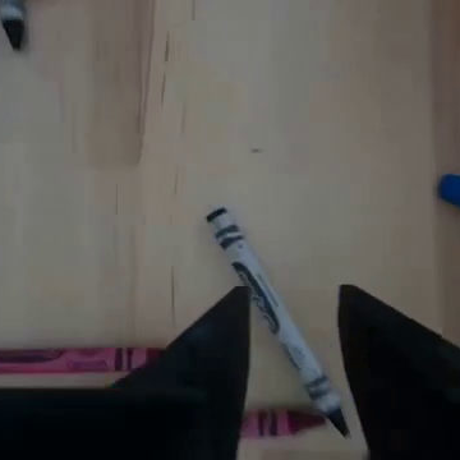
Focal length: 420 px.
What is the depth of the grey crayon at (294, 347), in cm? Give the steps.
True span: about 9.3 cm
Edge pixels: (213, 210), (347, 436)
Apparent span = sqrt((347 - 213)^2 + (436 - 210)^2) = 263 px
Distance = focal length * true span / apparent span = 420 * 9.3 / 263 = 14.9 cm
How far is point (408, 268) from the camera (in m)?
0.15
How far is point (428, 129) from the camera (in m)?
0.15
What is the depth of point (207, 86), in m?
0.16
